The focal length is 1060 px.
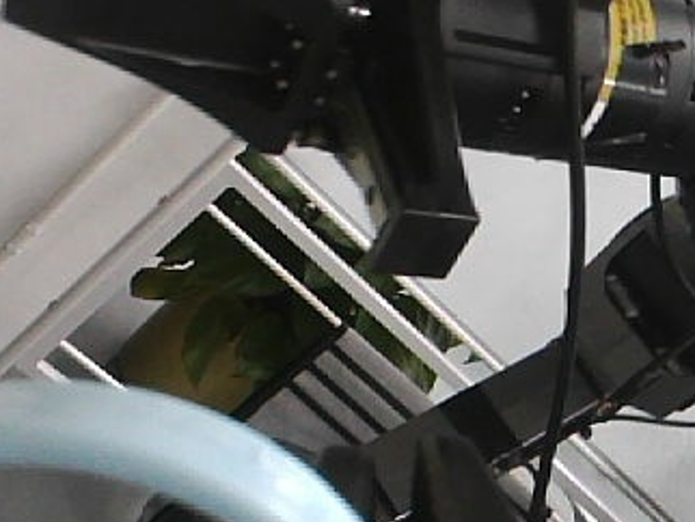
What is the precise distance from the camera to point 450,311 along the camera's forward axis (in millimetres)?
1282

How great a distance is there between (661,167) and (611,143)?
0.03m

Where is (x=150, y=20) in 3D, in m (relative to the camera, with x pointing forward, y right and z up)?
(0.271, -0.050, 0.061)

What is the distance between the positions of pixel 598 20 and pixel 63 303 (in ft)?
3.64

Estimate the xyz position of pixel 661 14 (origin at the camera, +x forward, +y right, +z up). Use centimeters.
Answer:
(31.3, 9.5, 7.4)

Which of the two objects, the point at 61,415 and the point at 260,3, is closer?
the point at 61,415

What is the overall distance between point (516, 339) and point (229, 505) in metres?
1.23

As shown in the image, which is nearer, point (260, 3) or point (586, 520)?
point (260, 3)

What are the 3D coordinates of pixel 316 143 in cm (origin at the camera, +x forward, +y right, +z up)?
(29.8, -0.9, 3.3)

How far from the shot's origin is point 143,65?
280 millimetres

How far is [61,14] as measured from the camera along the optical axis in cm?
26.6

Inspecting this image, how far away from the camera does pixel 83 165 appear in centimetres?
156.3

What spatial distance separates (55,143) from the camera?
1555 mm

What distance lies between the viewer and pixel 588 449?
1.34 metres

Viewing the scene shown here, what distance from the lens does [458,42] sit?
279 millimetres

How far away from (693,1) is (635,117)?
45mm

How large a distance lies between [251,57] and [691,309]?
0.33 m

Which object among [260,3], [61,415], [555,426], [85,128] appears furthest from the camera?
[85,128]

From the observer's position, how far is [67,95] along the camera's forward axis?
1.53m

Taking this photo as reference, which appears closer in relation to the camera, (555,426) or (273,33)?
(273,33)

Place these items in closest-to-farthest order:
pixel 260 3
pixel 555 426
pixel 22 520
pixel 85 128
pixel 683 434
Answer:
pixel 260 3, pixel 555 426, pixel 683 434, pixel 85 128, pixel 22 520

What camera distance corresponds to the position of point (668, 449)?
1330 millimetres

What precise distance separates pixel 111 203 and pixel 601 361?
1.12m
